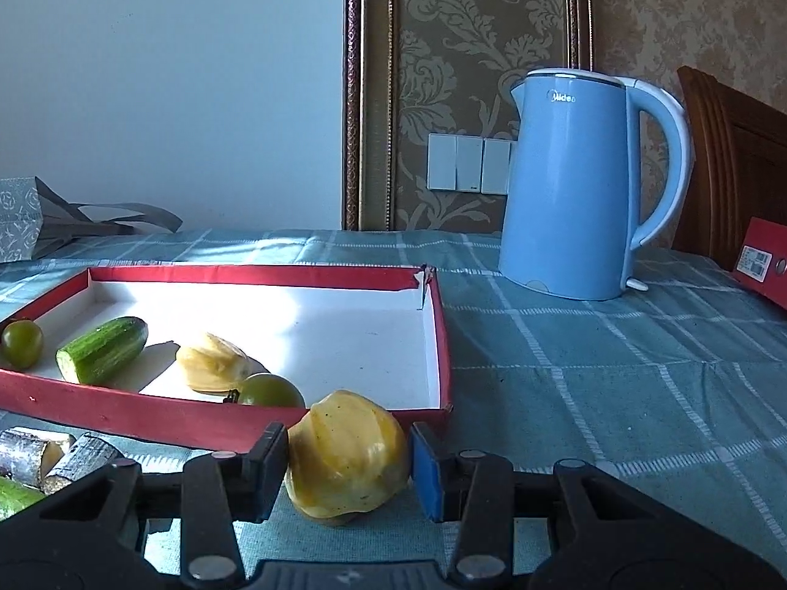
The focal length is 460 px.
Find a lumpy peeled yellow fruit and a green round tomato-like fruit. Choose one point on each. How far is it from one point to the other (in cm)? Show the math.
Lumpy peeled yellow fruit: at (348, 457), depth ≈ 12.2 cm
Green round tomato-like fruit: at (21, 343), depth ≈ 26.7 cm
Difference in the image plane ≈ 23.4 cm
Depth difference = 26.7 − 12.2 = 14.5 cm
Total distance = √(difference in the image plane² + depth difference²) = √(23.4² + 14.5²) = 27.5 cm
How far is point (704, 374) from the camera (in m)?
0.27
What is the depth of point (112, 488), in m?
0.08
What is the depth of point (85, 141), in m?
0.73
